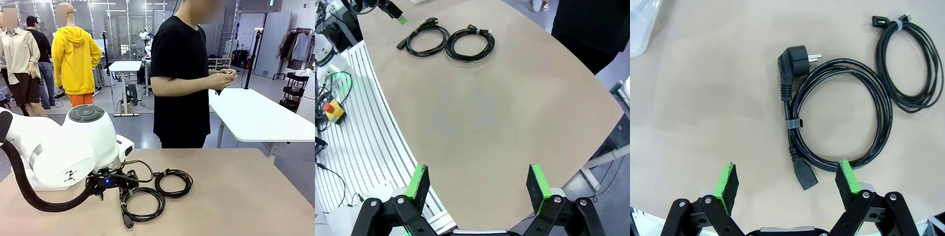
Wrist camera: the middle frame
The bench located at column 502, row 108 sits 17.9 in from the camera.
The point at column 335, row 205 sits 19.7 in from the camera.
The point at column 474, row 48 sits 21.2 in from the camera.
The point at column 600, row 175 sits 46.4 in from the camera.
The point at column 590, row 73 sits 19.1 in from the camera.
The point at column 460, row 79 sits 19.4 in from the camera.
